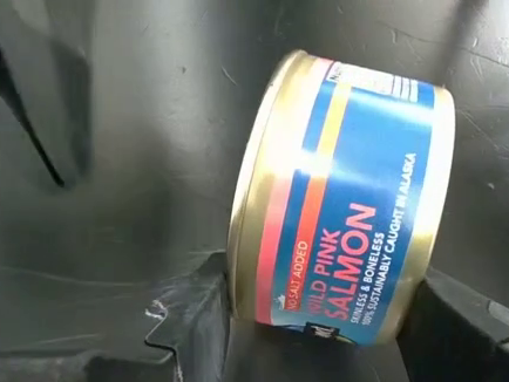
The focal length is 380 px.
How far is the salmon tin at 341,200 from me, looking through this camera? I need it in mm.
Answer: 81 mm
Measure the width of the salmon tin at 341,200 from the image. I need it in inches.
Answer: 1.8 in
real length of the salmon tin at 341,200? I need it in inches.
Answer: 2.6 in
